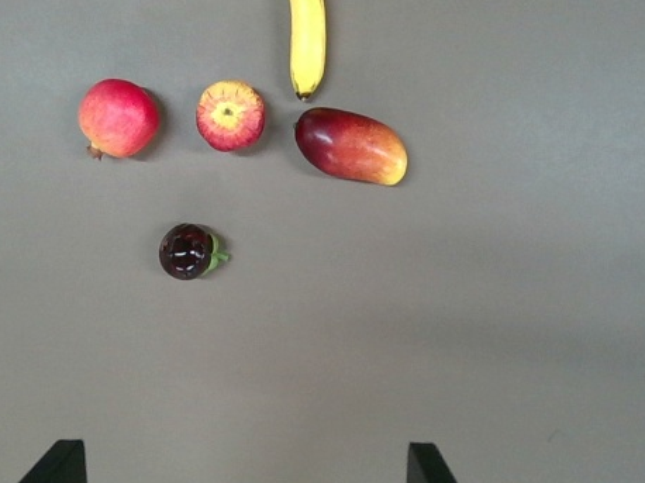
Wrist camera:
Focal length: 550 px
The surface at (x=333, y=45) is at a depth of 59.3 cm.
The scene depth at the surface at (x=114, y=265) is 62.4 cm.
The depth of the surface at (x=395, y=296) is 63.7 cm.
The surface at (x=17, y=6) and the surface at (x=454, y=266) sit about 56.2 cm from each other.
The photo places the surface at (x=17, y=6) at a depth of 57.7 cm.
